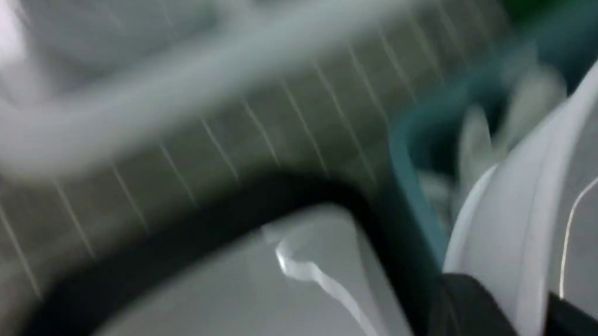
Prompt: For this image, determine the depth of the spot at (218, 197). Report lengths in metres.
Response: about 0.402 m

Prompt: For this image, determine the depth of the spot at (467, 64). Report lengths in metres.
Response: about 0.535 m

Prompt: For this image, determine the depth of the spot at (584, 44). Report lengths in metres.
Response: about 0.458 m

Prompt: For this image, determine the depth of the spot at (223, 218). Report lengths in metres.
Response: about 0.398 m

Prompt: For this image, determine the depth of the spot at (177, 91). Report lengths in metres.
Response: about 0.258 m

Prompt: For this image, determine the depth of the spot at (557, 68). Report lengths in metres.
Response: about 0.457 m

